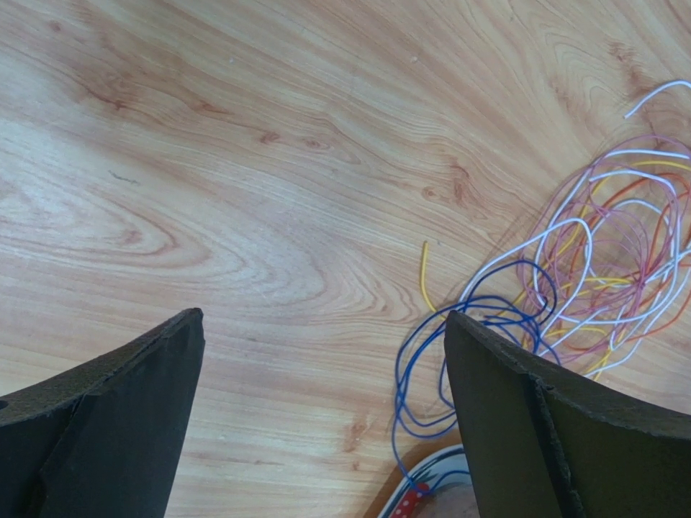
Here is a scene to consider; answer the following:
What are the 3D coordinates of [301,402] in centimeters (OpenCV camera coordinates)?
(-2.8, 9.0, 29.0)

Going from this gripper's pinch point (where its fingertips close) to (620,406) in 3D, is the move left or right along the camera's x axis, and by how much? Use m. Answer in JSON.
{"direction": "right", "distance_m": 0.052}

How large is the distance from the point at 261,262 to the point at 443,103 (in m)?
0.126

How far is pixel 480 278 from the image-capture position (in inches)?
12.10

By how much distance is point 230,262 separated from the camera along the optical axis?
234 mm

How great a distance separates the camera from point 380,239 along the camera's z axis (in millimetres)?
264

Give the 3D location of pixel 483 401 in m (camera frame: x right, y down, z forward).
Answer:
(0.033, 0.034, 0.113)

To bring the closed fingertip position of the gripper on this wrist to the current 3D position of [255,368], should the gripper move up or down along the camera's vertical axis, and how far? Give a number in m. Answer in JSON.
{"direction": "down", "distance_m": 0.043}

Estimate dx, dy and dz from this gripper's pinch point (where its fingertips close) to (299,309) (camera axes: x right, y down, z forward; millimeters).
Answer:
(-19, 8, 113)

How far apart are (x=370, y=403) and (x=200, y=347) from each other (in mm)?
196

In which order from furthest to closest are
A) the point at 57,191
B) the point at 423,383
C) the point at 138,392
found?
the point at 423,383 → the point at 57,191 → the point at 138,392

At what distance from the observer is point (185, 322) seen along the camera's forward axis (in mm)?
126

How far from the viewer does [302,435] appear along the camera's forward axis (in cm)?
30.2

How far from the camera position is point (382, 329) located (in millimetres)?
292

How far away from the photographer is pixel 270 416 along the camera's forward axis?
0.285m

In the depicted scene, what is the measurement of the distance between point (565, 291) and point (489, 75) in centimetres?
17.5

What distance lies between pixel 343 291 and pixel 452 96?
120 mm

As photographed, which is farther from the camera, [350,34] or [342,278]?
[342,278]

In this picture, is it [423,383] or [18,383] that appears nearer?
[18,383]

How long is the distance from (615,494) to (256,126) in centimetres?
19.2

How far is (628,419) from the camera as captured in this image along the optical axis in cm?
6.9

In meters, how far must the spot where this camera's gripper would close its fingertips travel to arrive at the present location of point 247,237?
0.099

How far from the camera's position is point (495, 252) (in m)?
0.303

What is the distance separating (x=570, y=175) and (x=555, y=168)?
15 millimetres

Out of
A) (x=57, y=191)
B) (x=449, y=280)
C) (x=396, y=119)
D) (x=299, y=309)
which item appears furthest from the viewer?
(x=449, y=280)

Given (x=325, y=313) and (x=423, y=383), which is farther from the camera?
(x=423, y=383)

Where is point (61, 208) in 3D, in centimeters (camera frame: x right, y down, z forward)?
(-12.1, -2.1, 19.3)
